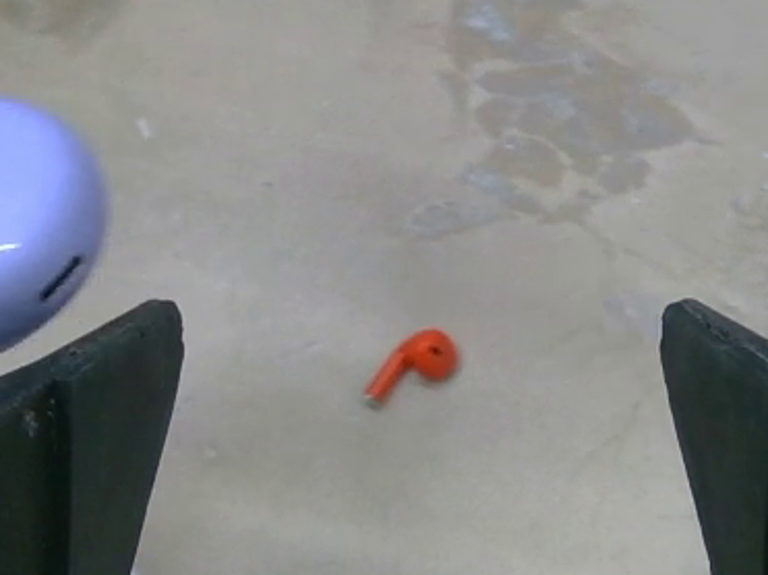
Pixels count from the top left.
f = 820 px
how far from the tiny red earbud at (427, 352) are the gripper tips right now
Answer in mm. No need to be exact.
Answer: 113 millimeters
